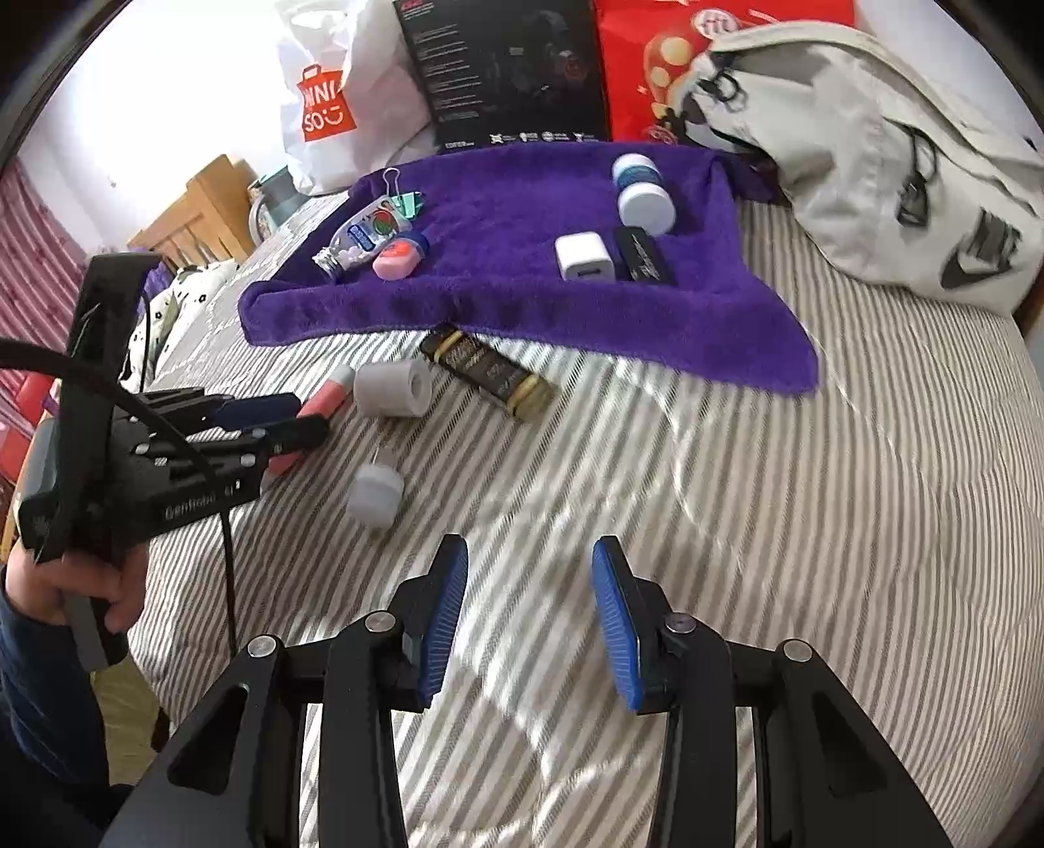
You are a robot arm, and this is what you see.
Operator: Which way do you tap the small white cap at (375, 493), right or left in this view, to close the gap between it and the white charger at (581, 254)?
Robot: right
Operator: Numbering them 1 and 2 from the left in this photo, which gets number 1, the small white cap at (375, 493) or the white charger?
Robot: the small white cap
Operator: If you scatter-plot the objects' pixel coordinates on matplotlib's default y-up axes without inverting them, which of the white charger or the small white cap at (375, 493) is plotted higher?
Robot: the small white cap
